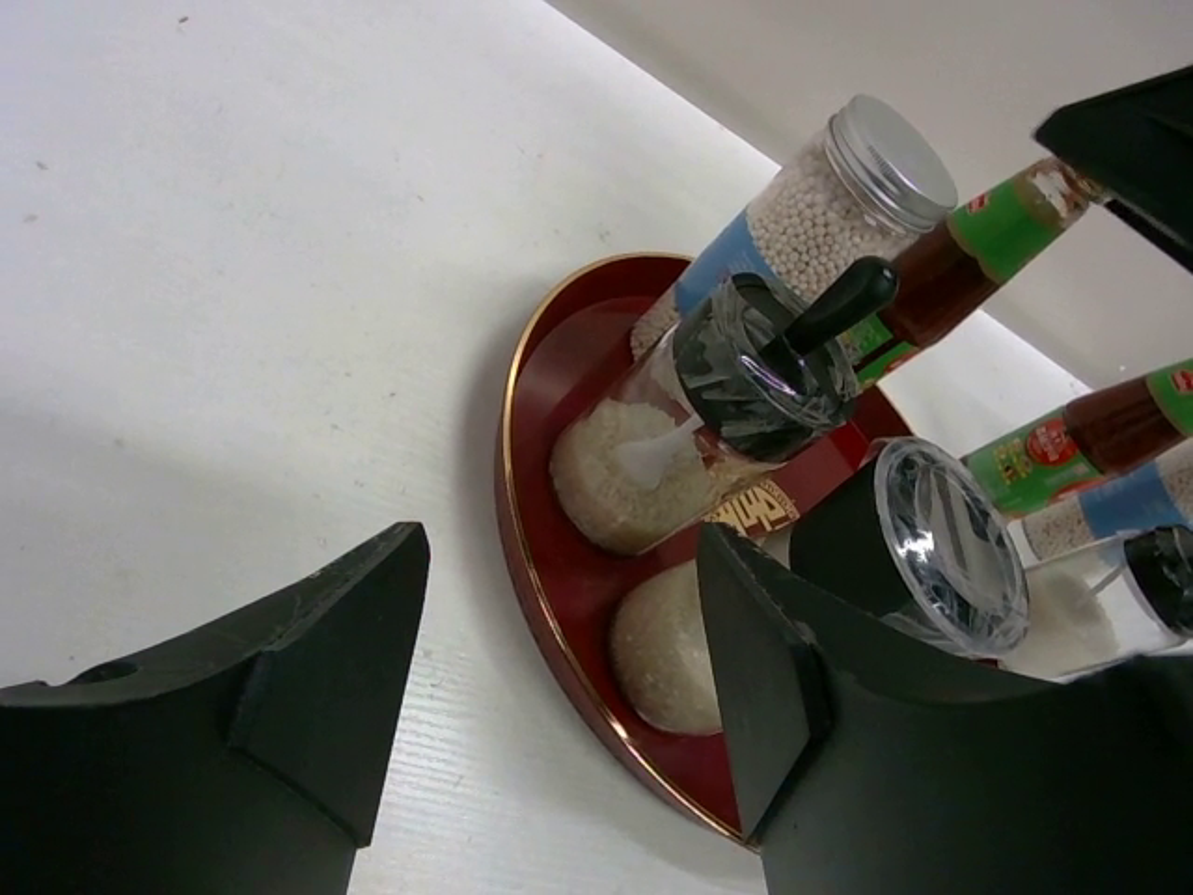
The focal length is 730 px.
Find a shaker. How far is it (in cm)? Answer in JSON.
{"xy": [748, 381], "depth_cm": 22.0}
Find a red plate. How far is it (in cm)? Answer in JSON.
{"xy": [573, 349], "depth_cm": 34.6}
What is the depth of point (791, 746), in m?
0.081
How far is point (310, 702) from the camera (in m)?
0.092
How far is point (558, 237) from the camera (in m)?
0.386
